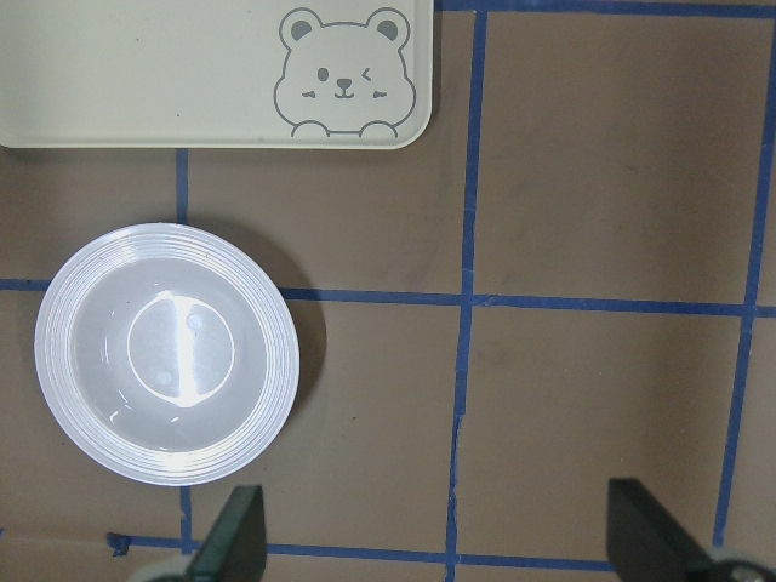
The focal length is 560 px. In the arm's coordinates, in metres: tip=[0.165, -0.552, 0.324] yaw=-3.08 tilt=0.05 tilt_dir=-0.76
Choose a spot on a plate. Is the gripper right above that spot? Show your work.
Plate: at (167, 352)
Spot straight below the gripper: (419, 330)
Error right in the picture ≈ -0.220 m
Error up in the picture ≈ -0.014 m
Picture right, in the arm's axes = (cos(yaw), sin(yaw)) = (cos(-3.08), sin(-3.08)) = (-0.998, -0.062)
Picture up, in the arm's axes = (-sin(yaw), cos(yaw)) = (0.062, -0.998)
Move = error right × picture right + error up × picture up = -0.220 × (-0.998, -0.062) + (-0.014) × (0.062, -0.998) = (0.219, 0.028) m
New position = tip + move = (0.165, -0.552) + (0.219, 0.028) = (0.384, -0.524) m
Distance to move = √(0.219² + 0.028²) = 0.221 m
Lined up (within 0.02 m)? 0.221 ≥ 0.02, so no
